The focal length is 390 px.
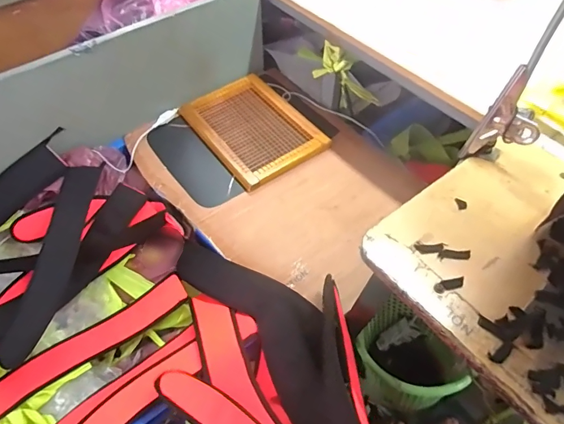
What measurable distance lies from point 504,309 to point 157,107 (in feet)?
2.745

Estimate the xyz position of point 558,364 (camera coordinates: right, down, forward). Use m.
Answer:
(0.293, 0.162, 0.435)

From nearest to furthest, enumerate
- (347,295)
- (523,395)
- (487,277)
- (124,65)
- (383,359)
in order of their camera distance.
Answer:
(523,395), (487,277), (347,295), (124,65), (383,359)

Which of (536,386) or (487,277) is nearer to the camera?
(536,386)

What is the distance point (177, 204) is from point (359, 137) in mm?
485

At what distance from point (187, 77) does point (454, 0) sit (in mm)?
637

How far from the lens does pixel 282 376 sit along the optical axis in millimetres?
653

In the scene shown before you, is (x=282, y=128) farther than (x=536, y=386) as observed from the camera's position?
Yes

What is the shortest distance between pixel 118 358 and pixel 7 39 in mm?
867

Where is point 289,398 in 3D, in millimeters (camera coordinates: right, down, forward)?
(11, 295, 628)

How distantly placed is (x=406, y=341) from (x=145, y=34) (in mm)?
975

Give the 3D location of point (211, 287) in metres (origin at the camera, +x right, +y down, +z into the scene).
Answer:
(-0.142, 0.151, 0.780)

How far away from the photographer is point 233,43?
97.9cm

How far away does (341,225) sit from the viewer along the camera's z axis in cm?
82.8

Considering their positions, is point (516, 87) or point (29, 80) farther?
point (29, 80)

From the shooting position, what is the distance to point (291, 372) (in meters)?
0.640

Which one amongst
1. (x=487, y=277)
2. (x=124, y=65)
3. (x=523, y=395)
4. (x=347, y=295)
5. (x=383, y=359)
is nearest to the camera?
(x=523, y=395)

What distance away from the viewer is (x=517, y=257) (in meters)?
0.512

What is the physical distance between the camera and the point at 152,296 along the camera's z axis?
811 mm

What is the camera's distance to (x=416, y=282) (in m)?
0.493

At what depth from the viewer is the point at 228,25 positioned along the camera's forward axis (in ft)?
3.086

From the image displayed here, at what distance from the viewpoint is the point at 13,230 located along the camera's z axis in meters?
0.854

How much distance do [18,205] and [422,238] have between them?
0.834 meters
